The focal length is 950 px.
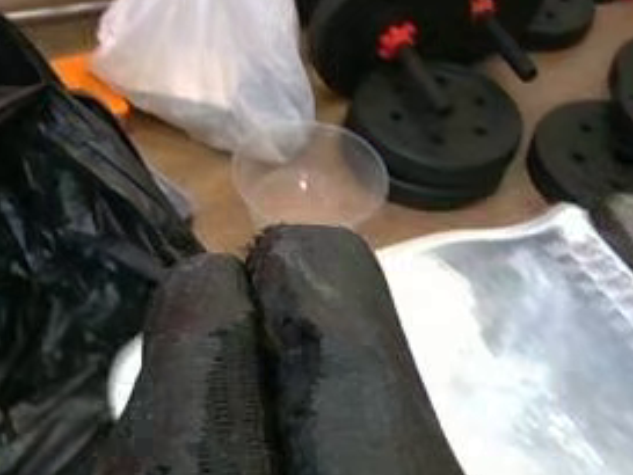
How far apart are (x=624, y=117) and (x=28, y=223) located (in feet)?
2.399

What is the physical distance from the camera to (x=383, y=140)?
109.8 cm

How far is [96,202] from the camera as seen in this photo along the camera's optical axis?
0.743 metres

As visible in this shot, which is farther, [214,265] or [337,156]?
[337,156]

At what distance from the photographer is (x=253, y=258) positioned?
0.292ft

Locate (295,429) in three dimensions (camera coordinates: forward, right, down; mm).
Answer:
(68, -2, 13)

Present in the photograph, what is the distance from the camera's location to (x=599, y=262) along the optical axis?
0.238m

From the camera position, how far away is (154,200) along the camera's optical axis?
2.427 ft

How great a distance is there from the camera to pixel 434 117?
113.5cm

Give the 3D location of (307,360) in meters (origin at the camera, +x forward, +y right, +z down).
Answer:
(0.072, -0.001, 0.009)

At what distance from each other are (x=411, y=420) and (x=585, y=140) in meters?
1.171

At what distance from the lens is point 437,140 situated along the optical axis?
1.107 m

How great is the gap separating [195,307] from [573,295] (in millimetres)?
171

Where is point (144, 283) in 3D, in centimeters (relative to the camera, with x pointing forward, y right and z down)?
(72.9, -13.3, 3.6)

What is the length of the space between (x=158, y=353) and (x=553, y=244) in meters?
0.180

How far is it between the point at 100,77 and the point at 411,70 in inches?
14.79

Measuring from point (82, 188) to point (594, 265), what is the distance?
0.573 meters

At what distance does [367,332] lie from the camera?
0.075 m

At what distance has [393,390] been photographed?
0.228 ft
